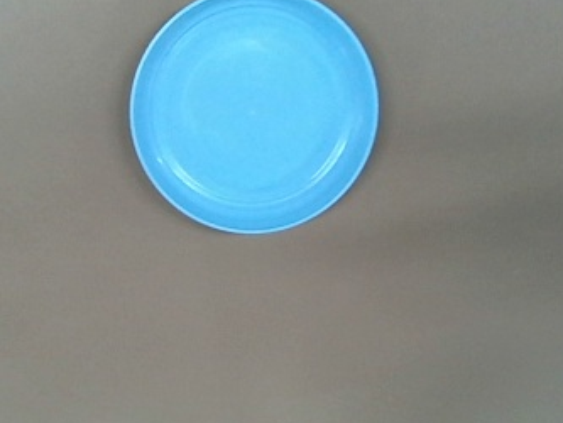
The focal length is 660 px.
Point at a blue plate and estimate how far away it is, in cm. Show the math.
Position in the image: (254, 90)
Opposite edges: (131, 109), (377, 109)
Span in the image = 377 - 131 = 246 px
Actual span ≈ 19.7 cm
Depth = focal length * actual span / span in the image = 660 * 19.7 / 246 = 52.9 cm
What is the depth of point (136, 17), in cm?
52.2
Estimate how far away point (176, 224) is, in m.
0.570
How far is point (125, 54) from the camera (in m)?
0.530
